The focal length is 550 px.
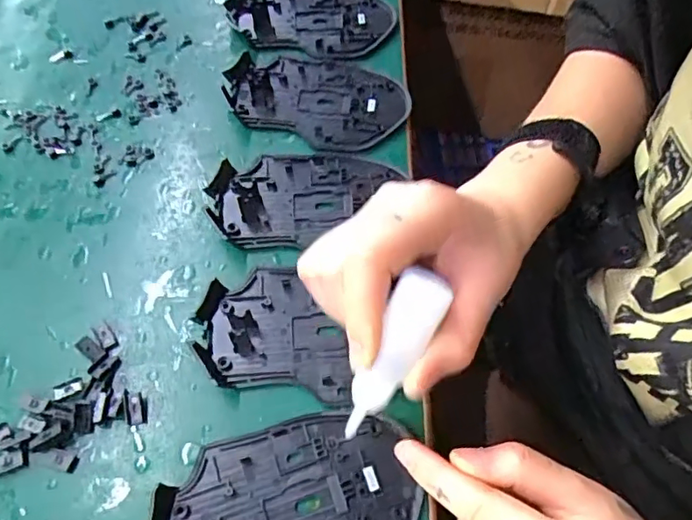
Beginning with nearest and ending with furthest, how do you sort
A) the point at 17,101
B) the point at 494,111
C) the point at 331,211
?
the point at 331,211, the point at 17,101, the point at 494,111

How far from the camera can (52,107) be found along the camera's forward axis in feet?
1.174

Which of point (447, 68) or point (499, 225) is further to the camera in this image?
point (447, 68)

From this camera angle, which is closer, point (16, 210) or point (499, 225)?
point (499, 225)

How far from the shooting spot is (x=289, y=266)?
30.1 centimetres

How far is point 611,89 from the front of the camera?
34.0cm

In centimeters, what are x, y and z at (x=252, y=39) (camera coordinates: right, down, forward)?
(-6.4, -15.2, 39.1)

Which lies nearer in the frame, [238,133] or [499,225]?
[499,225]

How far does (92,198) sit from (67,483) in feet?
0.515

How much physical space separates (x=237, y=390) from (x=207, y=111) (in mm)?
187

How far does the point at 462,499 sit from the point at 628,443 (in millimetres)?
172

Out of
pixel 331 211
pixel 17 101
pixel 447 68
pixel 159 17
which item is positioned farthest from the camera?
pixel 447 68

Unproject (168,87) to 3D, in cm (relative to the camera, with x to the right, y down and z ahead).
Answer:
(-11.5, -11.2, 37.1)

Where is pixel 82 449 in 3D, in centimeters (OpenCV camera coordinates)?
(-11.8, 8.6, 25.3)

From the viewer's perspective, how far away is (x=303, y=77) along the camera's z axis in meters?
0.373

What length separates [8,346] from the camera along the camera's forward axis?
279 millimetres

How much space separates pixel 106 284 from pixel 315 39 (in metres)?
0.221

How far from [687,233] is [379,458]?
0.599 feet

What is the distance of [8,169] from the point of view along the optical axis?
1.104 ft

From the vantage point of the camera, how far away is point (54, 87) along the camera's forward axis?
366 millimetres

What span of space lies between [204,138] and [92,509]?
216mm

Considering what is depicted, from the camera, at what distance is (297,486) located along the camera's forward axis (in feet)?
0.800

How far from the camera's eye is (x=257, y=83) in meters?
0.365
